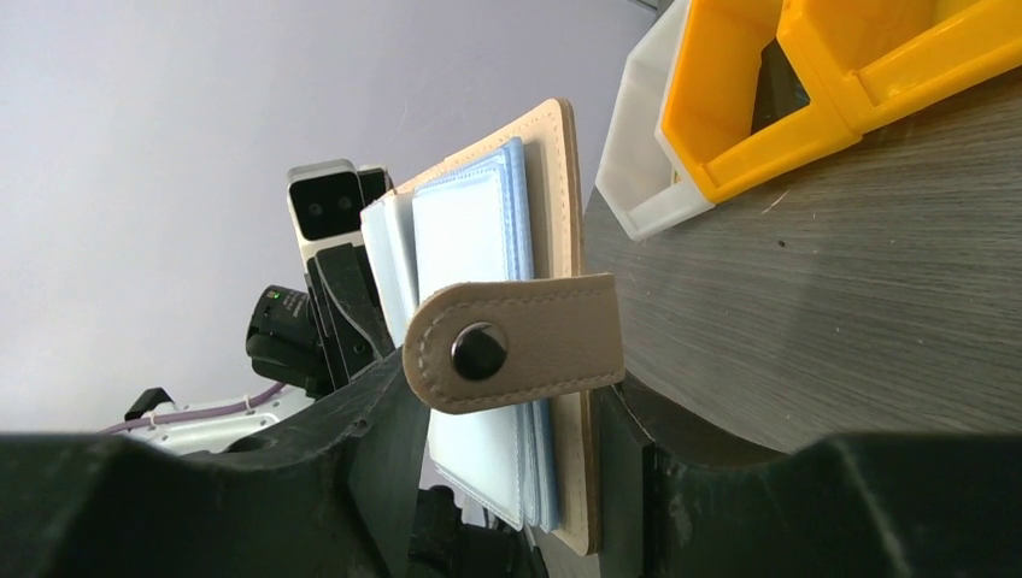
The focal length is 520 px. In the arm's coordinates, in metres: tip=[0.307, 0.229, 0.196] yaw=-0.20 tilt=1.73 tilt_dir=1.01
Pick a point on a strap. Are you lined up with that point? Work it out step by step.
Strap: pixel (551, 316)
Spot straight below the gripper: (978, 522)
Offset right in the image ≈ 0.039 m, ignoring height (the point only appears left of the landing spot because of the viewpoint)
Offset up in the image ≈ -0.044 m, ignoring height (the point only appears above the landing spot because of the viewpoint)
Image right, in the arm's axes = (cos(yaw), sin(yaw)) = (cos(-0.20), sin(-0.20)) = (0.980, -0.199)
Image up, in the arm's axes = (-sin(yaw), cos(yaw)) = (0.199, 0.980)
Move = offset right · image right + offset up · image up = 0.039 · (0.980, -0.199) + (-0.044) · (0.199, 0.980) = (0.029, -0.051) m
New position = tip + move = (0.307, 0.229) + (0.029, -0.051) = (0.336, 0.178) m
Length of the move = √(0.029² + (-0.051)²) = 0.059 m
Lined up (within 0.02 m)? 0.059 ≥ 0.02, so no
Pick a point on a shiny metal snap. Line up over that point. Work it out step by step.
Shiny metal snap: pixel (480, 343)
Spot straight below the gripper: (978, 522)
Offset right in the image ≈ 0.033 m, ignoring height (the point only appears left of the landing spot because of the viewpoint)
Offset up in the image ≈ -0.051 m, ignoring height (the point only appears above the landing spot because of the viewpoint)
Image right, in the arm's axes = (cos(yaw), sin(yaw)) = (cos(-0.20), sin(-0.20)) = (0.980, -0.199)
Image up, in the arm's axes = (-sin(yaw), cos(yaw)) = (0.199, 0.980)
Move = offset right · image right + offset up · image up = 0.033 · (0.980, -0.199) + (-0.051) · (0.199, 0.980) = (0.022, -0.057) m
New position = tip + move = (0.307, 0.229) + (0.022, -0.057) = (0.329, 0.172) m
Length of the move = √(0.022² + (-0.057)²) = 0.061 m
Lined up before the move (within 0.02 m)? 0.061 ≥ 0.02, so no
